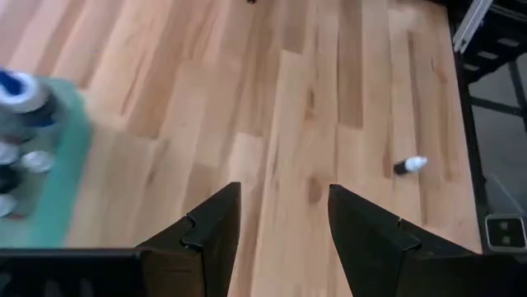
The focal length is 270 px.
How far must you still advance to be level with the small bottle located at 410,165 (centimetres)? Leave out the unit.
21.9
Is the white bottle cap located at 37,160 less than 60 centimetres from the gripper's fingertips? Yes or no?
Yes.
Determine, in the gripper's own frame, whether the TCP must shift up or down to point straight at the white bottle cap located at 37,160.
down
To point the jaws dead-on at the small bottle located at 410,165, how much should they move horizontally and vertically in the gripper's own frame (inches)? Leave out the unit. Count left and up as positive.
-6.9, -3.1
